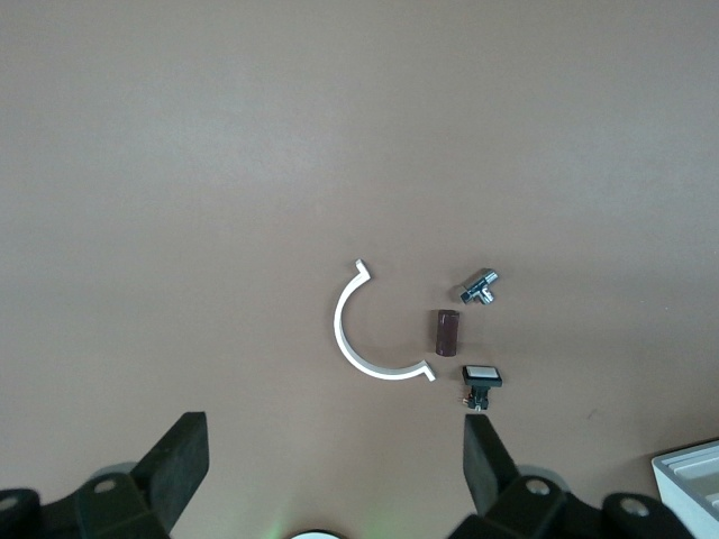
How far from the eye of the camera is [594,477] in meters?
0.66

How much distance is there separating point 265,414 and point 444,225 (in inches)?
15.29

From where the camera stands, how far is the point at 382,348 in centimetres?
63.4

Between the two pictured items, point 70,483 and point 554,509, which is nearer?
point 554,509

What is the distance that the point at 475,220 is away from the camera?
59.7 centimetres

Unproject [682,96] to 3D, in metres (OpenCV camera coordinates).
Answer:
(0.412, -0.230, 0.557)

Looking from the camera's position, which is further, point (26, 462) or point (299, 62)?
point (26, 462)

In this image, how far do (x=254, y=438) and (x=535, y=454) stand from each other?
0.43 meters

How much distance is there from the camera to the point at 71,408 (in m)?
0.67

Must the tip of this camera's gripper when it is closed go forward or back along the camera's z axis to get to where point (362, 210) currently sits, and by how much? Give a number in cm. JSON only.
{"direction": "forward", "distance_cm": 43.7}

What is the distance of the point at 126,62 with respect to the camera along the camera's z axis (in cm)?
58.0

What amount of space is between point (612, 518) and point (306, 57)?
0.60 m

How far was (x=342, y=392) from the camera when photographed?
0.65 metres

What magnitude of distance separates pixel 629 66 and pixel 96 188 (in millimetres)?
737

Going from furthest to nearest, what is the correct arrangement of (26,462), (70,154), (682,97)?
1. (26,462)
2. (70,154)
3. (682,97)

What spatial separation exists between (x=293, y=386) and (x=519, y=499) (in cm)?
57.9

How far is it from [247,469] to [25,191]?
0.53 m

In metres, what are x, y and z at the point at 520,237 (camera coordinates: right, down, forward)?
(0.217, -0.051, 0.598)

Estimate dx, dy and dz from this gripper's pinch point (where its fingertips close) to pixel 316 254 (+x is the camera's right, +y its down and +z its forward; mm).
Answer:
(-56, -90, 450)

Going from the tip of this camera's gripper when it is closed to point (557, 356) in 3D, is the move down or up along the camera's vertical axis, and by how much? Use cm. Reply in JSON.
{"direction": "down", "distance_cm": 5.6}

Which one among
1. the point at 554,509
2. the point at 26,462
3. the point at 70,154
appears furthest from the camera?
the point at 26,462

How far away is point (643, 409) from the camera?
63.3cm

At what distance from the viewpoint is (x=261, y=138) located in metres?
0.59

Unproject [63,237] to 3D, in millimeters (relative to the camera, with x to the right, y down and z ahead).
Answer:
(-435, -53, 627)

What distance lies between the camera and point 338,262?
0.61m

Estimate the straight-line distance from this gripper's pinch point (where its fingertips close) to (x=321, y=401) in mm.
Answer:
508
